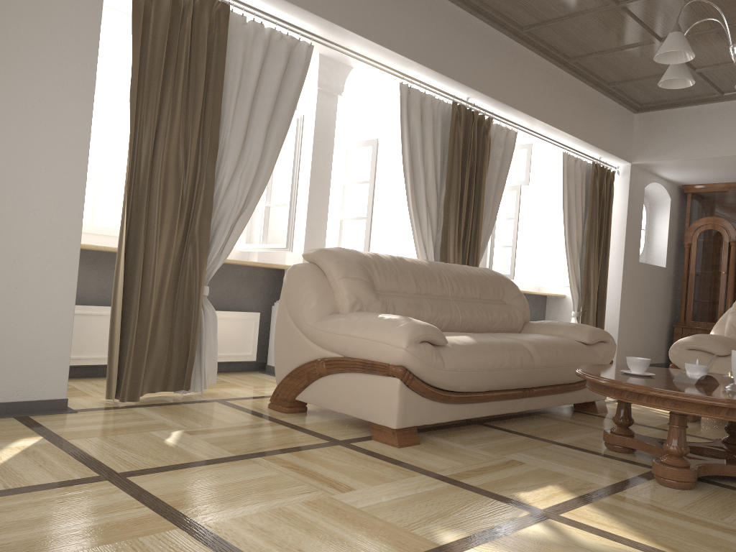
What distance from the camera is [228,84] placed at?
365 cm

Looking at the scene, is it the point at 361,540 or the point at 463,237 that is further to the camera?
the point at 463,237

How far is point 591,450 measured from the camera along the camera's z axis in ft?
9.99

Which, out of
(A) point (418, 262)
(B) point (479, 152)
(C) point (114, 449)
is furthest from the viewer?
(B) point (479, 152)

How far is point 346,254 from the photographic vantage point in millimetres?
3476

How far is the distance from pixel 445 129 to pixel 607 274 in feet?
9.62

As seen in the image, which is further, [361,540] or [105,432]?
[105,432]

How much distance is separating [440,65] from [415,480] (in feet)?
10.9

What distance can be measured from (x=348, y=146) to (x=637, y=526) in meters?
3.57

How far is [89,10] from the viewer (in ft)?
9.60

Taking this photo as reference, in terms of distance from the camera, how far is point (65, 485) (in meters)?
1.96

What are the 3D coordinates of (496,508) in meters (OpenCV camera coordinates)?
(0.42, 0.76, 2.08)

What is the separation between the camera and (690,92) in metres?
6.36

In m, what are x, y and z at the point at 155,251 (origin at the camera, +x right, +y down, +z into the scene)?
(-1.09, -0.13, 3.27)

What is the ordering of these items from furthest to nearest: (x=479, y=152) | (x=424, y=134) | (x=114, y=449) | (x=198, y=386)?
(x=479, y=152)
(x=424, y=134)
(x=198, y=386)
(x=114, y=449)

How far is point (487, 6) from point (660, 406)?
11.5 feet

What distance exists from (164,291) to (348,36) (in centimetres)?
204

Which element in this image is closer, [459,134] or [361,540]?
[361,540]

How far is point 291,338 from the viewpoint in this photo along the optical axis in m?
3.34

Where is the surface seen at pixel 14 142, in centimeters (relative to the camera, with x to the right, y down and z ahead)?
(-152, -57, 273)

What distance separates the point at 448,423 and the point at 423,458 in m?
0.79

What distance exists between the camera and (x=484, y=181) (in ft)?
17.3

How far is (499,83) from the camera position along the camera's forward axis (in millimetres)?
5224
